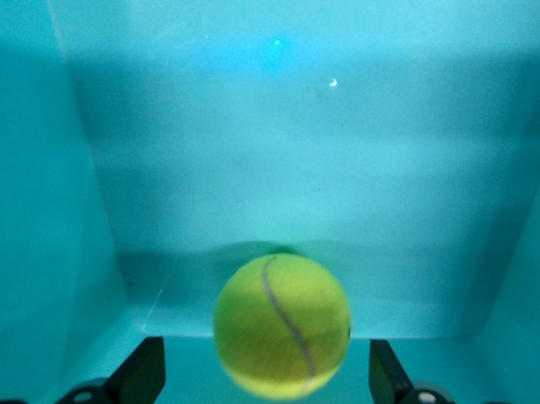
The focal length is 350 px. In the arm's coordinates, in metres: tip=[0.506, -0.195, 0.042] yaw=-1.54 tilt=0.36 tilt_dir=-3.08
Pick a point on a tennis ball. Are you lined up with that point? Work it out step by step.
Tennis ball: at (282, 313)
Going straight down, the gripper lands at: (270, 347)
Error right in the picture ≈ 0.006 m
Error up in the picture ≈ 0.019 m
Picture right, in the arm's axes = (cos(yaw), sin(yaw)) = (cos(-1.54), sin(-1.54)) = (0.031, -1.000)
Picture up, in the arm's axes = (-sin(yaw), cos(yaw)) = (1.000, 0.031)
Move = error right × picture right + error up × picture up = 0.006 × (0.031, -1.000) + 0.019 × (1.000, 0.031) = (0.019, -0.005) m
Goal = tip + move = (0.506, -0.195) + (0.019, -0.005) = (0.525, -0.200) m
Distance to move = √(0.019² + (-0.005)²) = 0.01965 m
Lined up (within 0.02 m)? 0.01965 < 0.02, so yes
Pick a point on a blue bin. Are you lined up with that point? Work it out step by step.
Blue bin: at (391, 141)
Going straight down, the gripper lands at: (270, 347)
Error right in the picture ≈ 0.059 m
Error up in the picture ≈ 0.085 m
Picture right, in the arm's axes = (cos(yaw), sin(yaw)) = (cos(-1.54), sin(-1.54)) = (0.031, -1.000)
Picture up, in the arm's axes = (-sin(yaw), cos(yaw)) = (1.000, 0.031)
Move = error right × picture right + error up × picture up = 0.059 × (0.031, -1.000) + 0.085 × (1.000, 0.031) = (0.087, -0.056) m
Goal = tip + move = (0.506, -0.195) + (0.087, -0.056) = (0.593, -0.251) m
Distance to move = √(0.087² + (-0.056)²) = 0.103 m
Lined up (within 0.02 m)? 0.103 ≥ 0.02, so no
